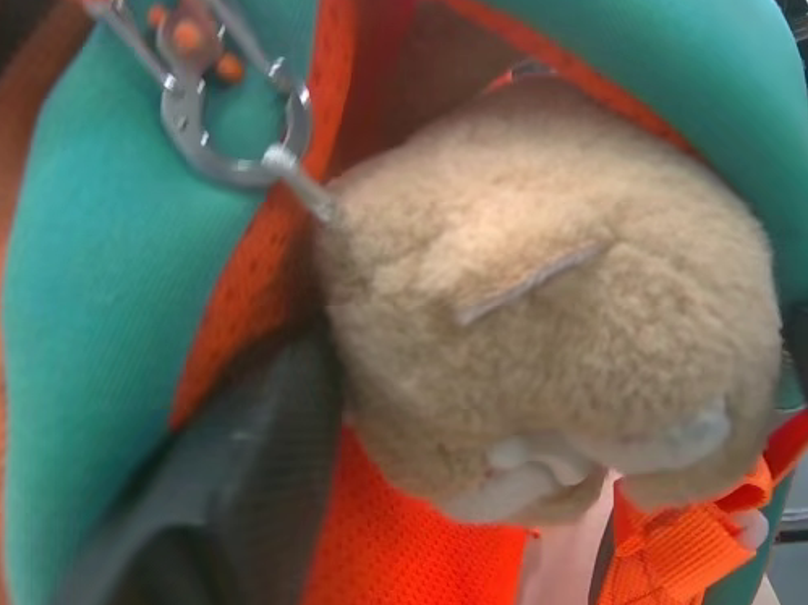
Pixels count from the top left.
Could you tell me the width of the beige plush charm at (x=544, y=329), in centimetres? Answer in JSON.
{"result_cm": 5.5}

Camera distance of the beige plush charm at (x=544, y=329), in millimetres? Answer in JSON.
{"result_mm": 71}

